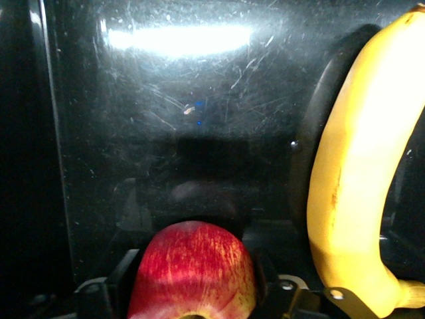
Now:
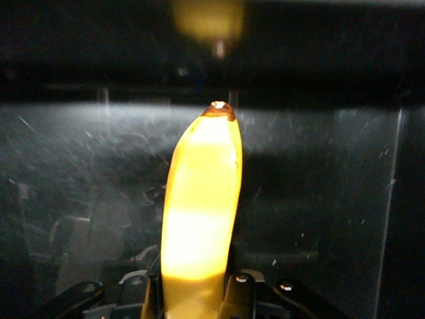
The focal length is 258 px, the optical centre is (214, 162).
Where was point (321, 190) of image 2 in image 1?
out of view
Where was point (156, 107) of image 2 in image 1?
out of view
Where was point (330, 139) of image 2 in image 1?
out of view
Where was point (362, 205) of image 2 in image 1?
out of view
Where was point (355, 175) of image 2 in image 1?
out of view
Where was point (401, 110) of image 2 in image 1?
out of view
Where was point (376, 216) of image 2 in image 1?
out of view
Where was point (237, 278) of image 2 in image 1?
on the gripper
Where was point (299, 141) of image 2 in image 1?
out of view
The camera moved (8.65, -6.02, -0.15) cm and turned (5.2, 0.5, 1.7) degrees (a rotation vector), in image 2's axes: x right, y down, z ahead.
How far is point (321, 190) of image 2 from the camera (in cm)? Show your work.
In image 1: out of view, so can't triangulate
Depth: about 16.3 cm
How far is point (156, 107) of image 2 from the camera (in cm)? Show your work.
In image 1: out of view, so can't triangulate
Depth: about 15.0 cm
